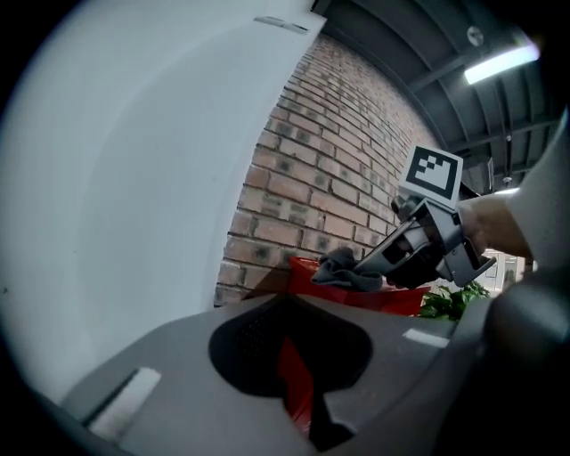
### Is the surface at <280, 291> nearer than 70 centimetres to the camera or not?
Yes

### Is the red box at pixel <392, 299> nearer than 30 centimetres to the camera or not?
Yes

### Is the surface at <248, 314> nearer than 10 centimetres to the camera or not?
Yes

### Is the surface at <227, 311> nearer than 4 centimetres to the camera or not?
No

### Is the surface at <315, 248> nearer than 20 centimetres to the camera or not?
No

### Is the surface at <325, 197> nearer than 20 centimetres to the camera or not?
No

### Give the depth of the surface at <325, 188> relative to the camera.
37.8 centimetres

